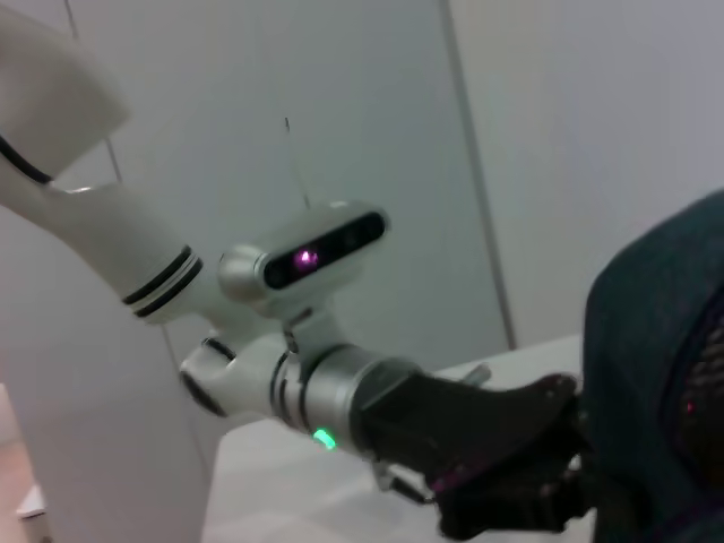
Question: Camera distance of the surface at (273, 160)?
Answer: 1.35m

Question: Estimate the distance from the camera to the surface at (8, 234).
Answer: 1.46m

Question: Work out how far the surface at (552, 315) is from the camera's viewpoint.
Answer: 1.22m

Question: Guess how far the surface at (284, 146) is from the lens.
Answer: 1.35m

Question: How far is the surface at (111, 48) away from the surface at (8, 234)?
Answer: 0.46m

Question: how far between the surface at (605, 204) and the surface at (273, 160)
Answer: 0.67m

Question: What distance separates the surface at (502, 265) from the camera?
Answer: 1.41m

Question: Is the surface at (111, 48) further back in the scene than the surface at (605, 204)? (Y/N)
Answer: Y

